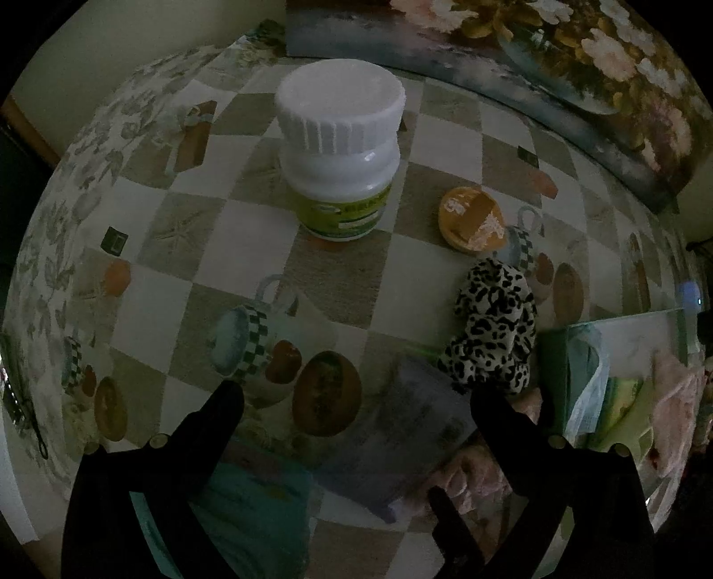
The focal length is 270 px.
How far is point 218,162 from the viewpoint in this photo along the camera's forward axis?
18.3 centimetres

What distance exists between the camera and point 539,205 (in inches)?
7.34

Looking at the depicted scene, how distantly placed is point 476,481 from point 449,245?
0.15m

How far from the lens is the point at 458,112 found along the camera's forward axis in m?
0.20

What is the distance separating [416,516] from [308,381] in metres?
0.12

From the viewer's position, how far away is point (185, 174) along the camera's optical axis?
0.585 ft

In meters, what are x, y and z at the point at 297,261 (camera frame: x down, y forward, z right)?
(-0.028, 0.170, -0.037)

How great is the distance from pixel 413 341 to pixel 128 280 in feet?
0.71

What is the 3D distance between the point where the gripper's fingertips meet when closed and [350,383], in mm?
30

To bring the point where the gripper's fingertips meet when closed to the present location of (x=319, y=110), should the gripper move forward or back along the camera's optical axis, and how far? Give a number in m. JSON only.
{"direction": "back", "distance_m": 0.055}

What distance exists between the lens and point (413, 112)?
0.657 feet

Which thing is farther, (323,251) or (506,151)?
(506,151)

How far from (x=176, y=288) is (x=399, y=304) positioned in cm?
15.3

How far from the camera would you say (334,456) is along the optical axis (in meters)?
0.15

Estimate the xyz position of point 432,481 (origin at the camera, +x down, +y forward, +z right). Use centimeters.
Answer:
(9.8, 12.5, 4.3)

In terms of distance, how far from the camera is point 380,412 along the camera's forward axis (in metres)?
0.14

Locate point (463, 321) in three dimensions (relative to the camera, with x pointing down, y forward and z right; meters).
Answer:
(0.010, 0.167, 0.070)

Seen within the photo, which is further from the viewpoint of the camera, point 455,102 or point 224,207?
point 455,102

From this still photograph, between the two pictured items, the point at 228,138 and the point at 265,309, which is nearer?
the point at 265,309

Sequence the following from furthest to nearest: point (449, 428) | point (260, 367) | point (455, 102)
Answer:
point (455, 102)
point (260, 367)
point (449, 428)

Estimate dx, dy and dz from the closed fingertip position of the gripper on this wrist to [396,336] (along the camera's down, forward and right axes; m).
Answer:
(-0.016, 0.034, 0.025)

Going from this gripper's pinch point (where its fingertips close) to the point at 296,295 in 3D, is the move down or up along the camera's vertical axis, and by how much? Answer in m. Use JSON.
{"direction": "up", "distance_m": 0.041}

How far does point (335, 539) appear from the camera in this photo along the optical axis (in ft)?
0.45

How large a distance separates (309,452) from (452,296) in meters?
0.13

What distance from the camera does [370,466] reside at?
0.449 feet

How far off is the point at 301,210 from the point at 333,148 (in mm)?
59

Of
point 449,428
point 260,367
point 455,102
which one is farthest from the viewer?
point 455,102
